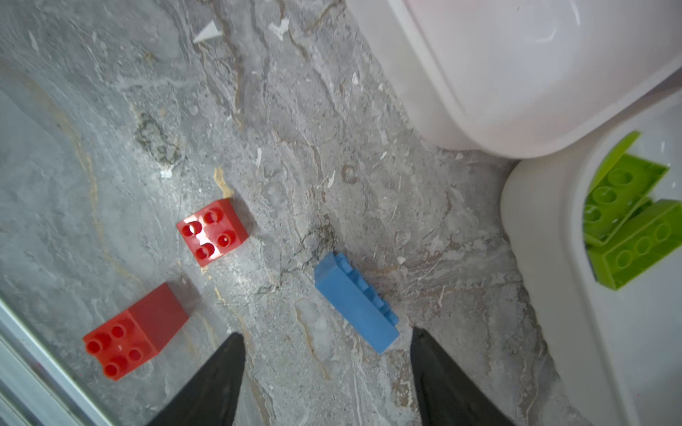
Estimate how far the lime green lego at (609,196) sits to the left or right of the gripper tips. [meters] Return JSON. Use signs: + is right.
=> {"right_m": 0.194}
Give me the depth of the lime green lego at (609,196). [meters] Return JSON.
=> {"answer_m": 0.165}
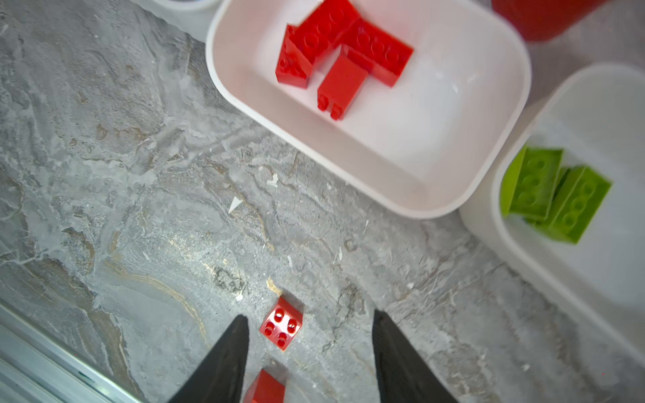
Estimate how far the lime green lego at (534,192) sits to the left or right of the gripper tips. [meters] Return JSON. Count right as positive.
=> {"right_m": 0.216}
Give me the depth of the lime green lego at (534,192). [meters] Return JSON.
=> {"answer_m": 0.218}
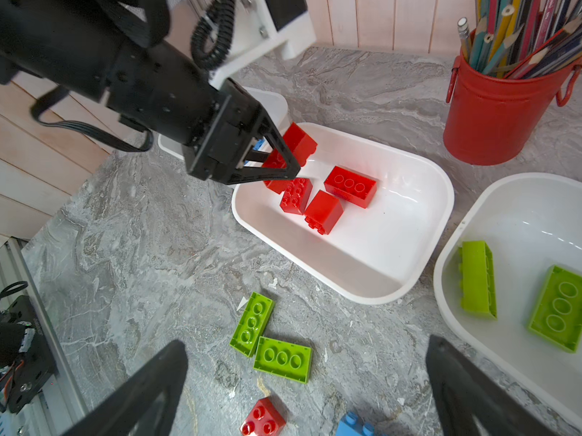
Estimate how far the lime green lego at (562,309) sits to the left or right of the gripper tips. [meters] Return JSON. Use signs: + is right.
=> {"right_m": 0.230}
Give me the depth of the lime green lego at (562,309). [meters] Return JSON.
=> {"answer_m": 0.221}
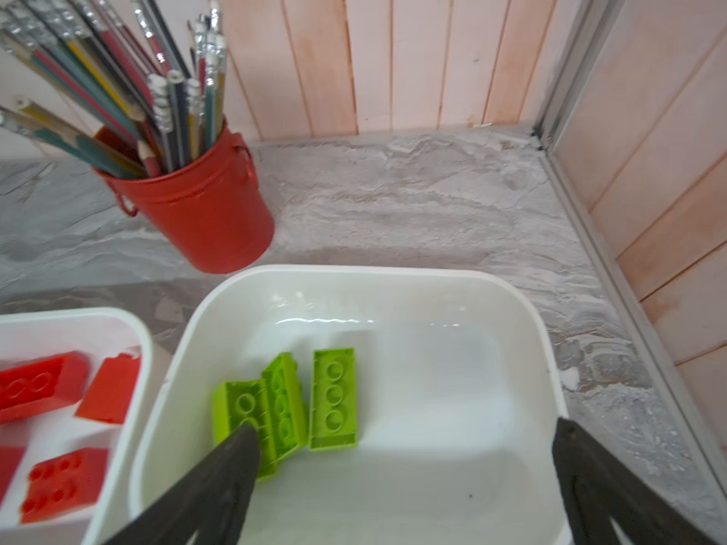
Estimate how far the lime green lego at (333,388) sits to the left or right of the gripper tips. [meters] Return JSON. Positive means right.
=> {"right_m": -0.055}
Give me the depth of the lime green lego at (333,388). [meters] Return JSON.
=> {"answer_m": 0.223}
